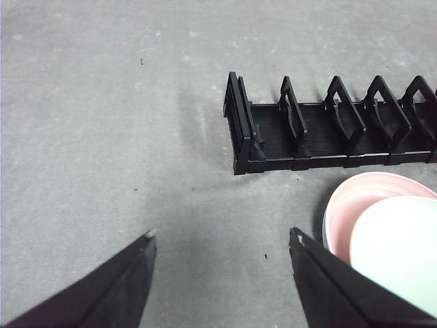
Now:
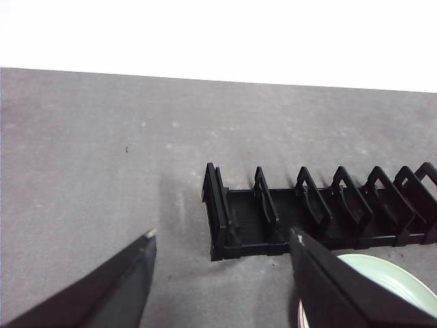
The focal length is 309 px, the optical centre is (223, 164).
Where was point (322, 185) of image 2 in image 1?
[354, 99]
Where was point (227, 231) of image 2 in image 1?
[251, 145]
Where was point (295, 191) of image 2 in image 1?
[325, 105]
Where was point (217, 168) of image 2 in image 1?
[240, 77]
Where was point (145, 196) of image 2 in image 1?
[164, 110]
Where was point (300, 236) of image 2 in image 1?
on the gripper
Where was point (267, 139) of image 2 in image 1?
[294, 50]
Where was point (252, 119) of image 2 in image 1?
[278, 28]
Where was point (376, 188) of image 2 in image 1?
[414, 102]
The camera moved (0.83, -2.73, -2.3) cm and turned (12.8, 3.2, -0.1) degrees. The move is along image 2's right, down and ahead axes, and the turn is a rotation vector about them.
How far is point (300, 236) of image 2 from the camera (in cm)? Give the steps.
In image 1: it moves with the camera, so can't triangulate
Estimated depth ≈ 11.1 cm
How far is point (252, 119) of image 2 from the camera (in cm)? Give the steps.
In image 1: (278, 28)
Lens distortion: small
Without the rotation = (278, 28) rotated by (-12.8, -3.2, 0.1) degrees = (257, 105)
Disparity in y = 105 − 119 = -14 px
Pixels from centre = 105 − 164 = -59 px
Depth = (focal length × move down − pixels from centre × move ahead) ÷ disparity = (309 × (-2.73) − (-59) × (-2.3)) ÷ (-14) = (-843.57 − 135.7) ÷ (-14) = -979.27 ÷ (-14) = 69.9 cm
